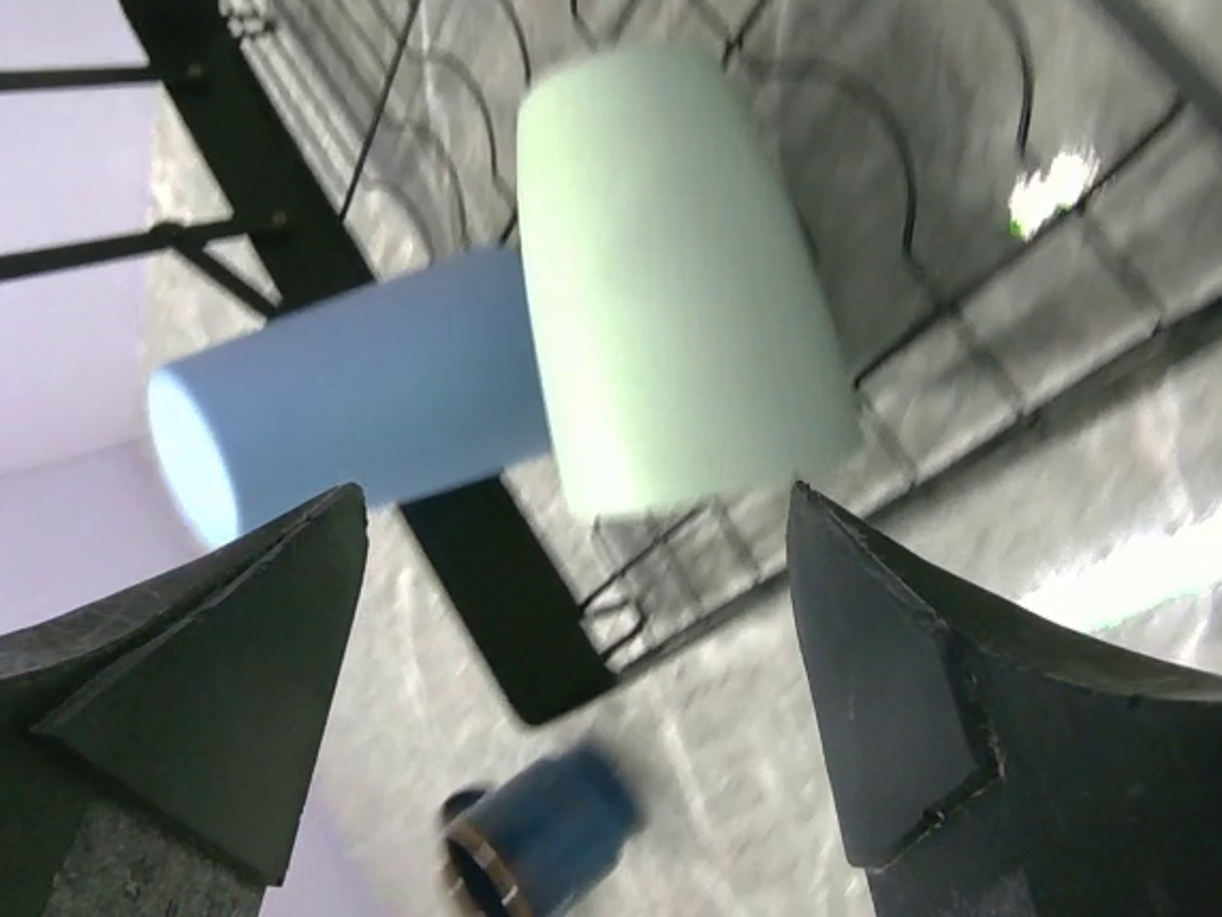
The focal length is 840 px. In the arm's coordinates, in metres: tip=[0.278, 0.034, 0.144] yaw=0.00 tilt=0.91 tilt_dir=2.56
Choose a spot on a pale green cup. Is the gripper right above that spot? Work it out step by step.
Pale green cup: at (693, 368)
Spot straight below the gripper: (753, 419)
Gap right in the image: about -0.013 m
Gap up in the image: about 0.009 m
Image right, in the arm's axes = (cos(yaw), sin(yaw)) = (cos(0.00), sin(0.00)) = (1.000, 0.000)
Image up, in the arm's axes = (-sin(yaw), cos(yaw)) = (0.000, 1.000)
Move = gap right * image right + gap up * image up = -0.013 * (1.000, 0.000) + 0.009 * (0.000, 1.000) = (-0.013, 0.009) m
Goal = tip + move = (0.278, 0.034) + (-0.013, 0.009) = (0.265, 0.043) m
Distance to move = sqrt((-0.013)^2 + 0.009^2) = 0.016 m
Lined up (within 0.02 m)? 0.016 < 0.02, so yes
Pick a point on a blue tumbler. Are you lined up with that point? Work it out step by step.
Blue tumbler: at (398, 385)
Spot straight below the gripper: (753, 419)
Gap right in the image: about -0.126 m
Gap up in the image: about -0.027 m (measured in the arm's xy plane; from this camera angle, the point appears above the landing spot)
Image right, in the arm's axes = (cos(yaw), sin(yaw)) = (cos(0.00), sin(0.00)) = (1.000, 0.000)
Image up, in the arm's axes = (-sin(yaw), cos(yaw)) = (0.000, 1.000)
Move = gap right * image right + gap up * image up = -0.126 * (1.000, 0.000) + (-0.027) * (0.000, 1.000) = (-0.126, -0.027) m
Goal = tip + move = (0.278, 0.034) + (-0.126, -0.027) = (0.152, 0.007) m
Distance to move = sqrt((-0.126)^2 + (-0.027)^2) = 0.129 m
Lined up (within 0.02 m)? 0.129 >= 0.02, so no
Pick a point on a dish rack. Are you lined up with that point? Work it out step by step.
Dish rack: at (345, 95)
Spot straight below the gripper: (753, 419)
Gap right in the image: about -0.317 m
Gap up in the image: about 0.045 m
Image right, in the arm's axes = (cos(yaw), sin(yaw)) = (cos(0.00), sin(0.00)) = (1.000, 0.000)
Image up, in the arm's axes = (-sin(yaw), cos(yaw)) = (0.000, 1.000)
Move = gap right * image right + gap up * image up = -0.317 * (1.000, 0.000) + 0.045 * (0.000, 1.000) = (-0.317, 0.045) m
Goal = tip + move = (0.278, 0.034) + (-0.317, 0.045) = (-0.039, 0.079) m
Distance to move = sqrt((-0.317)^2 + 0.045^2) = 0.320 m
Lined up (within 0.02 m)? 0.320 >= 0.02, so no
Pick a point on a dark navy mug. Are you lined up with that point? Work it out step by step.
Dark navy mug: at (530, 843)
Spot straight below the gripper: (753, 419)
Gap right in the image: about -0.118 m
Gap up in the image: about -0.262 m
Image right, in the arm's axes = (cos(yaw), sin(yaw)) = (cos(0.00), sin(0.00)) = (1.000, 0.000)
Image up, in the arm's axes = (-sin(yaw), cos(yaw)) = (0.000, 1.000)
Move = gap right * image right + gap up * image up = -0.118 * (1.000, 0.000) + (-0.262) * (0.000, 1.000) = (-0.118, -0.262) m
Goal = tip + move = (0.278, 0.034) + (-0.118, -0.262) = (0.160, -0.228) m
Distance to move = sqrt((-0.118)^2 + (-0.262)^2) = 0.287 m
Lined up (within 0.02 m)? 0.287 >= 0.02, so no
